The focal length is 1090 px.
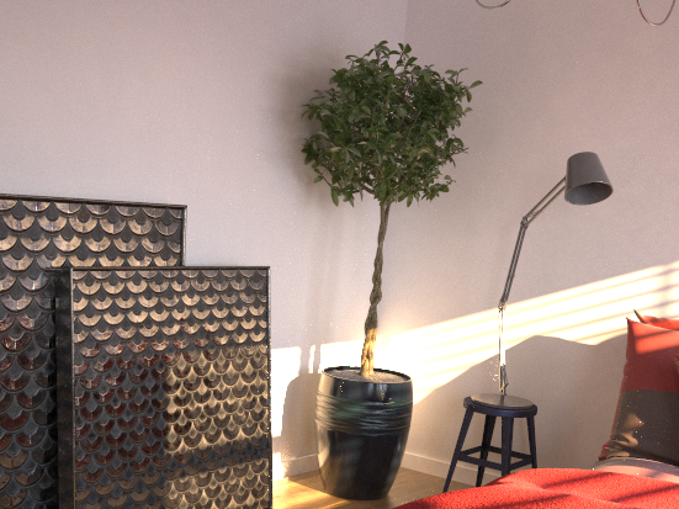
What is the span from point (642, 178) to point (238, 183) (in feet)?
5.76

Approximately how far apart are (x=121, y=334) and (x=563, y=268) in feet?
6.78

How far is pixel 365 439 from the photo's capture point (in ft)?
15.5

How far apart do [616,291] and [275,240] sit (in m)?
1.54

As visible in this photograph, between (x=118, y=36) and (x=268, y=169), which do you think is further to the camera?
(x=268, y=169)

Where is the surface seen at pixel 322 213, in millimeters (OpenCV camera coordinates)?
(-77, -188, 5121)

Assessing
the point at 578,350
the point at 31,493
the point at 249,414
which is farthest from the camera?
the point at 578,350

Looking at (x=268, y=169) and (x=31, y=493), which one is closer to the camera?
(x=31, y=493)

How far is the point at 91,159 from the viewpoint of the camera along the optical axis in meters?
4.02

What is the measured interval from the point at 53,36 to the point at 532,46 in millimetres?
2233

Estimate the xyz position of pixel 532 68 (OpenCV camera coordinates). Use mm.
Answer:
(899, -865, 5055)

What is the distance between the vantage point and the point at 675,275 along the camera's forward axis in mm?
4630

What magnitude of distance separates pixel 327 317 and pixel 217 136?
1.15 metres

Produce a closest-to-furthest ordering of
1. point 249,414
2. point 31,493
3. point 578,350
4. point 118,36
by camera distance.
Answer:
point 31,493 → point 118,36 → point 249,414 → point 578,350

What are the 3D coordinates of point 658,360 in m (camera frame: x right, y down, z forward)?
(1.21, 0.40, 4.03)

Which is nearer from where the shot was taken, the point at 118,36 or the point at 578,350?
the point at 118,36

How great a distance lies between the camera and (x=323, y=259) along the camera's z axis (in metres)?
5.17

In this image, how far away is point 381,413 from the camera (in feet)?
15.5

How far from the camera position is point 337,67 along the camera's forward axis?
5.09m

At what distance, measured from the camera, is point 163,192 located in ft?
14.2

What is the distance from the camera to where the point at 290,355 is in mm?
5052

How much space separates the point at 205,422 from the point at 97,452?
20.9 inches

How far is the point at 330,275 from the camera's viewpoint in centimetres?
523
